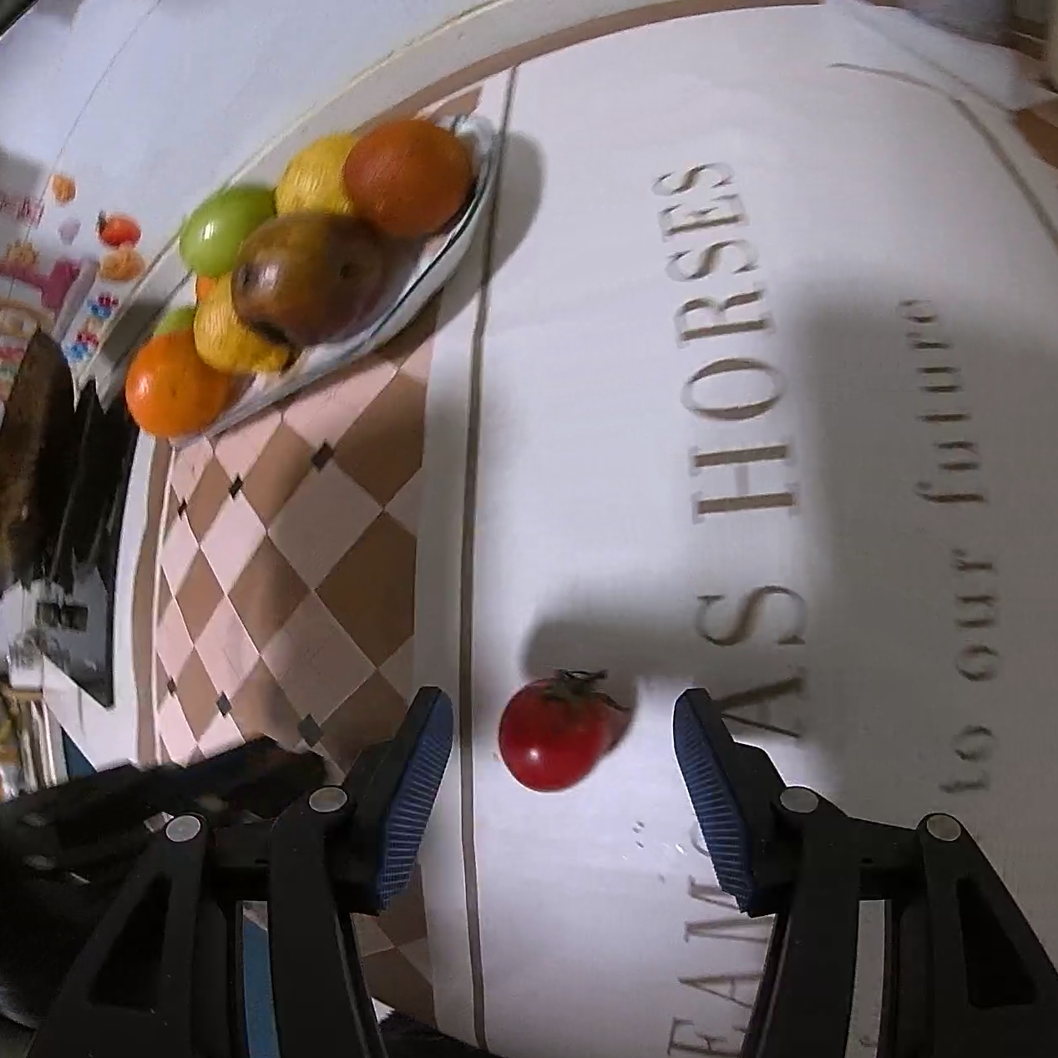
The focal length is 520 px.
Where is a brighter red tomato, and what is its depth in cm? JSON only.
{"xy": [555, 736], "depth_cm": 11.9}
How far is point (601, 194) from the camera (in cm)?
16.4
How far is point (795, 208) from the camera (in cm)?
13.0
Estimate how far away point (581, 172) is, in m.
0.170
